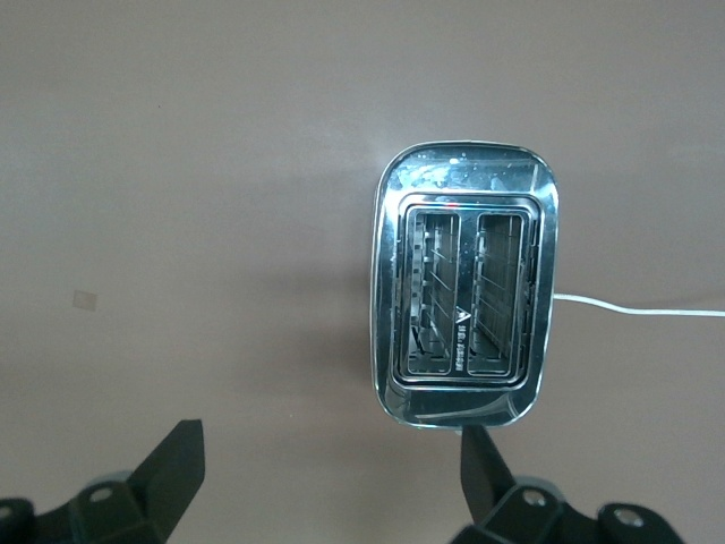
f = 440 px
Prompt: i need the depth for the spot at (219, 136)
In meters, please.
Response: Approximately 0.528 m.

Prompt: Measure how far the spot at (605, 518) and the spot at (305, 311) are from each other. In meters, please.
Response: Somewhere around 0.479 m.

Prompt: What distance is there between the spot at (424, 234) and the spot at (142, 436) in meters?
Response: 0.478 m

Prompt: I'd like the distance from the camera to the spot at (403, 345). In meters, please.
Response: Estimated at 0.381 m.

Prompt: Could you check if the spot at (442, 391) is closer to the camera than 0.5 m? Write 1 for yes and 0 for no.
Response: 1

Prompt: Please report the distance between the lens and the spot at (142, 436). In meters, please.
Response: Close to 0.583 m.

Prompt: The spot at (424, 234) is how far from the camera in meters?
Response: I'd estimate 0.375 m.

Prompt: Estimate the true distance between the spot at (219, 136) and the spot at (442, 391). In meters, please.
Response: 0.391 m or so.

